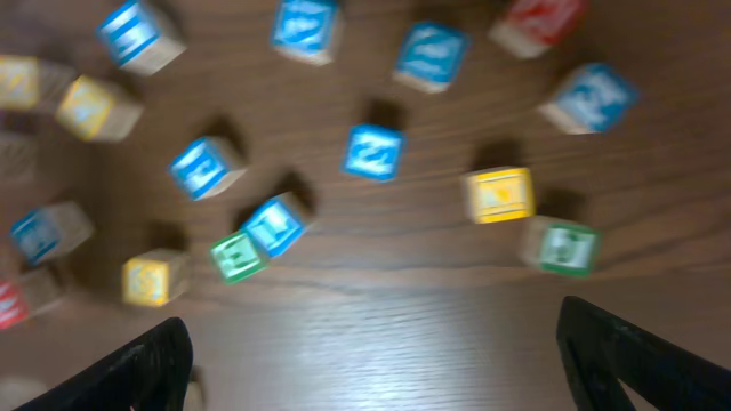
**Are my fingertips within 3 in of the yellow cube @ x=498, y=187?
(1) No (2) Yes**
1

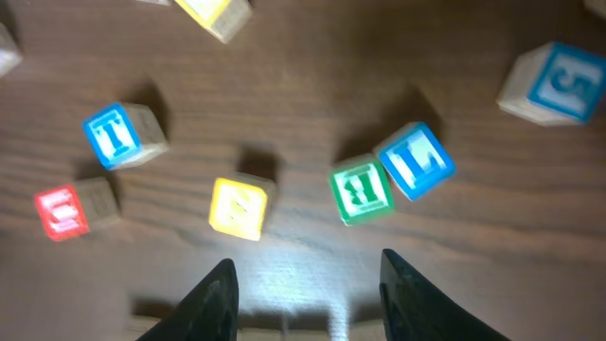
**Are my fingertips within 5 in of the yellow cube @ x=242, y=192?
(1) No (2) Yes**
2

